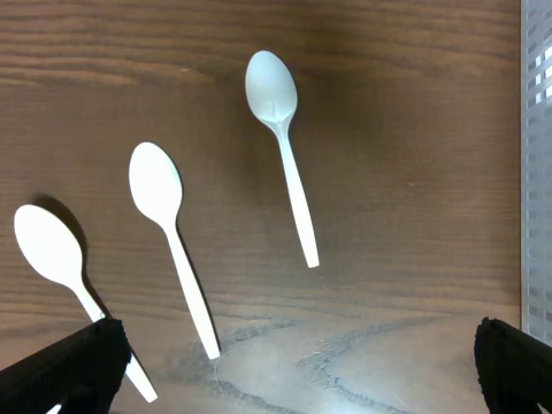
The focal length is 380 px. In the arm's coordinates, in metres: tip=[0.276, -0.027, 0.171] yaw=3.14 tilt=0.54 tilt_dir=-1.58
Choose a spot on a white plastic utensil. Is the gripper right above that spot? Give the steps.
White plastic utensil: pixel (268, 81)
Where the gripper would land: (293, 275)
Gap right in the picture ≈ -0.020 m
Gap up in the picture ≈ 0.145 m
Picture right, in the arm's axes = (cos(yaw), sin(yaw)) = (cos(3.14), sin(3.14)) = (-1.000, 0.002)
Picture up, in the arm's axes = (-sin(yaw), cos(yaw)) = (-0.002, -1.000)
Move = gap right × picture right + gap up × picture up = -0.020 × (-1.000, 0.002) + 0.145 × (-0.002, -1.000) = (0.020, -0.145) m
New position = tip + move = (0.276, -0.027) + (0.020, -0.145) = (0.296, -0.172) m
Length of the move = √(0.020² + (-0.145)²) = 0.146 m
Lined up (within 0.02 m)? 0.146 ≥ 0.02, so no
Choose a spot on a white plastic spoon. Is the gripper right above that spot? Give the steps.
White plastic spoon: pixel (46, 240)
Where the gripper would land: (293, 275)
Gap right in the picture ≈ -0.181 m
Gap up in the picture ≈ 0.023 m
Picture right, in the arm's axes = (cos(yaw), sin(yaw)) = (cos(3.14), sin(3.14)) = (-1.000, 0.002)
Picture up, in the arm's axes = (-sin(yaw), cos(yaw)) = (-0.002, -1.000)
Move = gap right × picture right + gap up × picture up = -0.181 × (-1.000, 0.002) + 0.023 × (-0.002, -1.000) = (0.181, -0.023) m
New position = tip + move = (0.276, -0.027) + (0.181, -0.023) = (0.457, -0.050) m
Length of the move = √(0.181² + (-0.023)²) = 0.182 m
Lined up (within 0.02 m)? 0.182 ≥ 0.02, so no
